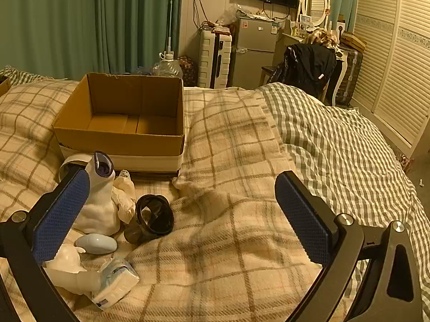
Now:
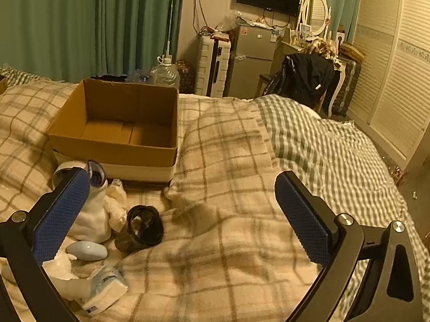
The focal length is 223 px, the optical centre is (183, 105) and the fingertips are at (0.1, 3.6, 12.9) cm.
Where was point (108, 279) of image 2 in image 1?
[118, 269]
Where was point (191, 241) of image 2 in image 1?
[202, 228]
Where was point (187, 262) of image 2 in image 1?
[199, 249]
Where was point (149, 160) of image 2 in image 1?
[156, 150]
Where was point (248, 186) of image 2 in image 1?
[256, 171]
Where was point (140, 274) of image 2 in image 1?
[151, 264]
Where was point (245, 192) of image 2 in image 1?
[255, 177]
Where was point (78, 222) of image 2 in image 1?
[86, 214]
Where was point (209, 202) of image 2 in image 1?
[218, 189]
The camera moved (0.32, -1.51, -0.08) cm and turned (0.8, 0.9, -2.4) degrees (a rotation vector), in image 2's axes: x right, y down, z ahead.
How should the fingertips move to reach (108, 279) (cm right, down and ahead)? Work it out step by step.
Match in image 1: (118, 269)
Lens distortion: too large to triangulate
Depth ~ 16.0 cm
Right of the camera ~ -7.3 cm
Down from the camera ~ 17.0 cm
From the fingertips = (right, down, depth) - fingertips = (-7.3, 17.0, 16.0) - (0.1, 3.6, 12.9) = (-7.4, 13.4, 3.1) cm
If I closed now, would that point be between the fingertips? no
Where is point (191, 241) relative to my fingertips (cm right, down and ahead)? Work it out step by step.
Match in image 1: (202, 228)
Lens distortion: too large to triangulate
Depth ~ 22.5 cm
Right of the camera ~ 0.9 cm
Down from the camera ~ 15.8 cm
From the fingertips = (right, down, depth) - fingertips = (0.9, 15.8, 22.5) - (0.1, 3.6, 12.9) = (0.8, 12.2, 9.6) cm
If I closed now, would that point be between the fingertips? no
